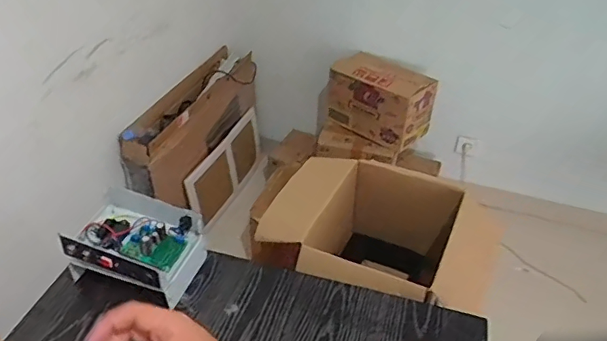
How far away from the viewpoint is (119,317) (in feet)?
1.484

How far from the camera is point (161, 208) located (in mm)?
976

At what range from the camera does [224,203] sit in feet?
7.116

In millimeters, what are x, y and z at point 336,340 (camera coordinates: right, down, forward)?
(58, 298, 895)

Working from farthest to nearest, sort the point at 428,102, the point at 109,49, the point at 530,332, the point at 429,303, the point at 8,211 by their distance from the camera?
the point at 530,332 > the point at 428,102 > the point at 109,49 > the point at 8,211 > the point at 429,303

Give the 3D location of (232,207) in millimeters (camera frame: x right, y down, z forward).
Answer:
(-304, 158, 2187)

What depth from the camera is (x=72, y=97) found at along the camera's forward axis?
1681mm

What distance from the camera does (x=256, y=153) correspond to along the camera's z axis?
234.2cm

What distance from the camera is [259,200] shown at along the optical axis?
1832 mm

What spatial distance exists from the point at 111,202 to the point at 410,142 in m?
1.325

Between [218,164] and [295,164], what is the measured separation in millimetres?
353

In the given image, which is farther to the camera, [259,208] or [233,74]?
[233,74]

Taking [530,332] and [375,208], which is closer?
[375,208]

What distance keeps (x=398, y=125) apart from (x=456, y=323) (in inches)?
42.54

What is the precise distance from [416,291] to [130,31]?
4.516 feet

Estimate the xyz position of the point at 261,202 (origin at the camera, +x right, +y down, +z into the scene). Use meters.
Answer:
(-0.150, 0.115, 1.815)

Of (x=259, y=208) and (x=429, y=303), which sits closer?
(x=429, y=303)

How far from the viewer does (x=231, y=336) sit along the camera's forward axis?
905 mm

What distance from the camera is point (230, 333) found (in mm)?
908

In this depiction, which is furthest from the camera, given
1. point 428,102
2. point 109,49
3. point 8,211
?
point 428,102

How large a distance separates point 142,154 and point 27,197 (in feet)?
1.385

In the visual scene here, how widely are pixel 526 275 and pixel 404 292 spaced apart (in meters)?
1.361

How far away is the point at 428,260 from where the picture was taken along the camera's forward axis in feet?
4.389
